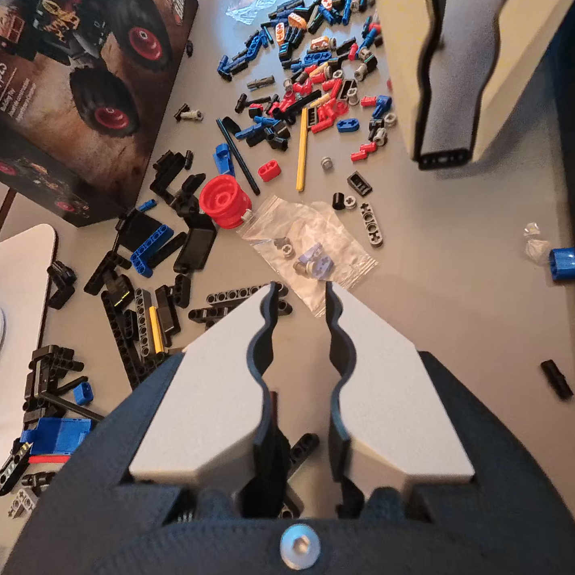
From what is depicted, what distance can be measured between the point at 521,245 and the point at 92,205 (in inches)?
12.16

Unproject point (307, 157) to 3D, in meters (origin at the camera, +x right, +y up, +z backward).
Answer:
(0.015, 0.090, -0.240)

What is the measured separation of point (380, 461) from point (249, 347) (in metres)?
0.048

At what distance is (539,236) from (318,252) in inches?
4.46

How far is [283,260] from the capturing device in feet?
0.684

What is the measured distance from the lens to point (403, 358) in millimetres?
88

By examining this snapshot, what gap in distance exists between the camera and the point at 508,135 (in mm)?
186

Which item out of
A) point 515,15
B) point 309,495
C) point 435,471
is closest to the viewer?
point 435,471

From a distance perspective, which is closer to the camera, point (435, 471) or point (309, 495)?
point (435, 471)

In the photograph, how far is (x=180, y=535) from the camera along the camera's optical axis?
0.047 meters

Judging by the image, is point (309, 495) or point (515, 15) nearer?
point (515, 15)

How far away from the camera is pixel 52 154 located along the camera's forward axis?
241 millimetres

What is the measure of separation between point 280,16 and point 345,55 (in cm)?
9.4

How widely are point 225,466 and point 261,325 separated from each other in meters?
0.048

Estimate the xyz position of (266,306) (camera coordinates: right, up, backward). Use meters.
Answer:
(-0.007, -0.008, -0.117)

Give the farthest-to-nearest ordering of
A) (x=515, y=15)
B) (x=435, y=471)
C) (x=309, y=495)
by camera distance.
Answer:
(x=309, y=495) > (x=515, y=15) > (x=435, y=471)

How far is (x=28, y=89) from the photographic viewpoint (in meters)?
0.231

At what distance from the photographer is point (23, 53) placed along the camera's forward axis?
22.9 centimetres

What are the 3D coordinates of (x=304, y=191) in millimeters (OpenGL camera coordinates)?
(12, 64, -230)

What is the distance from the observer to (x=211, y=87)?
320 millimetres

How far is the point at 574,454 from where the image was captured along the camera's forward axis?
0.119 m

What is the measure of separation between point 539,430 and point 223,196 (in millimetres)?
224
